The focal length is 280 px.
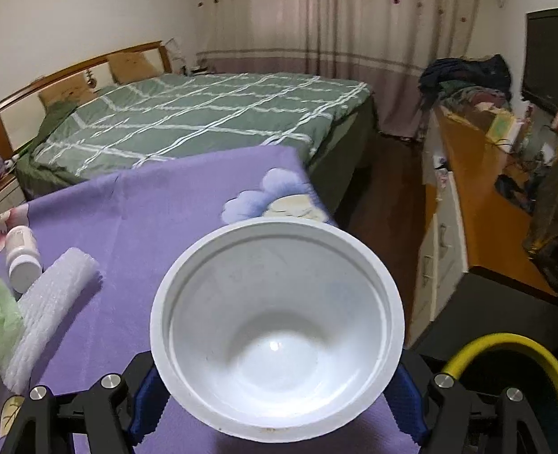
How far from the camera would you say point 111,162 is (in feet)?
2.76

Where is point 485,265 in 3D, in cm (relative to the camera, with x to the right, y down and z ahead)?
(43.7, 6.8, 45.8)

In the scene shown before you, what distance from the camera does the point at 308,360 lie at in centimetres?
12.1

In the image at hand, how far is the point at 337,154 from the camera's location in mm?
1068

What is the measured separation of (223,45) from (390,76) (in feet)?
6.17

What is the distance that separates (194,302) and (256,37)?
322.6 cm

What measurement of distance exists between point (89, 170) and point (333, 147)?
927mm

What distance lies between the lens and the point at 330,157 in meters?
0.98

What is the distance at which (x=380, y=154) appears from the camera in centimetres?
226.7

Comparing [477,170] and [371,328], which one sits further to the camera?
[477,170]

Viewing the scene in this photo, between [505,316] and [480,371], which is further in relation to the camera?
[505,316]

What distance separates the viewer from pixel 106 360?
6.14 inches

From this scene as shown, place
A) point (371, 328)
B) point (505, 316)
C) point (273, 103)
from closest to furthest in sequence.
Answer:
1. point (371, 328)
2. point (505, 316)
3. point (273, 103)

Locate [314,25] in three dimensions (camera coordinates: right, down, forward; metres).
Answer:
(0.367, -2.072, 2.256)

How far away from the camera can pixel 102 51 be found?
1746mm

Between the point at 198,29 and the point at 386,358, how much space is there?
369.5 centimetres

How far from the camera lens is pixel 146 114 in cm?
134.0

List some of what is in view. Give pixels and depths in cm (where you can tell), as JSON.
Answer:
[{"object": "white plastic bowl", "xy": [277, 332], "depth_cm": 12.9}, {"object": "white pill bottle", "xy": [23, 258]}]
